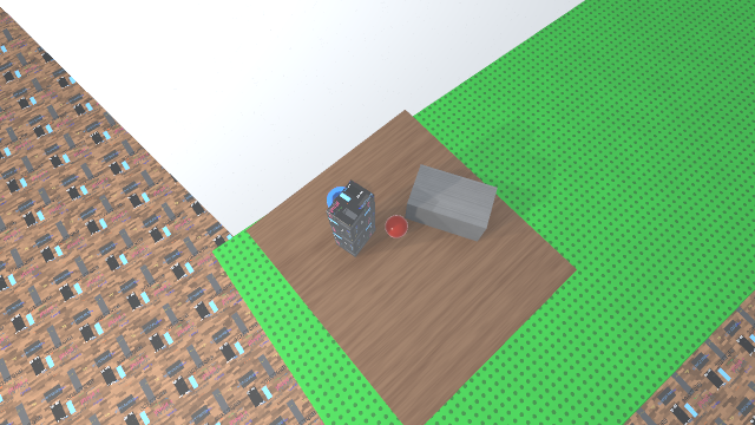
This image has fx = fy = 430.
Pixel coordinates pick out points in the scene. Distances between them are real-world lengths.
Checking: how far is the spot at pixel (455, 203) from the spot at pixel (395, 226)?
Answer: 10.7 cm
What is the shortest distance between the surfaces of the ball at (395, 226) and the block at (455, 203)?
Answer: 0.8 cm
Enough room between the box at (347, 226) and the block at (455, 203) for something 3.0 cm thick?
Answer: yep
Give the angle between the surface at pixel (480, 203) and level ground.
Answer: 0°
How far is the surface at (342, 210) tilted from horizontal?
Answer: 0°
